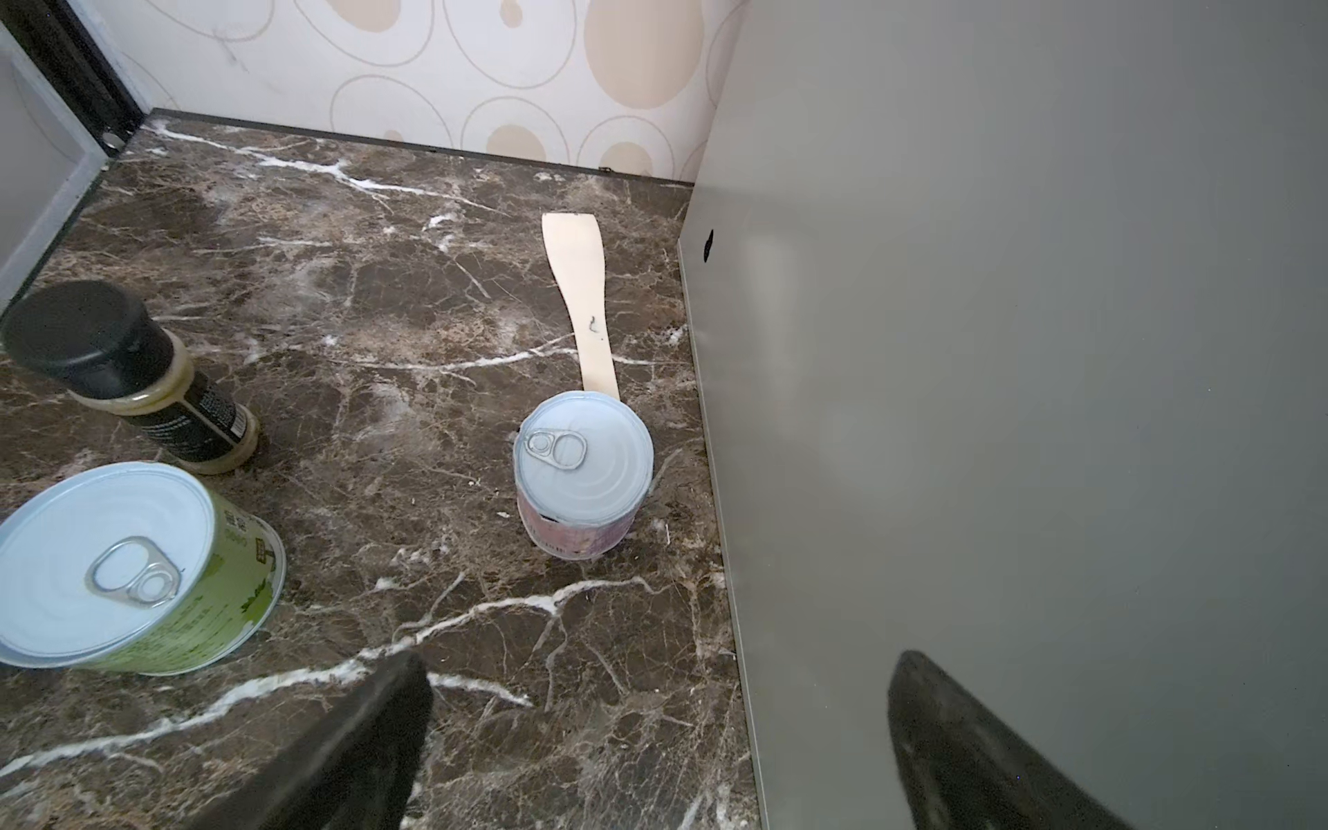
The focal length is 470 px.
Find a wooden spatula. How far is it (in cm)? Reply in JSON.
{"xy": [574, 246], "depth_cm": 40.0}
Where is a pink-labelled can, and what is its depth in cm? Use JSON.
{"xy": [583, 451], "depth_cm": 25.1}
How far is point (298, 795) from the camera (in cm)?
6.1
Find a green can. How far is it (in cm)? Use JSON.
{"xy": [140, 568], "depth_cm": 18.6}
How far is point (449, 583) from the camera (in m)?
0.262
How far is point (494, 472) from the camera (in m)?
0.297
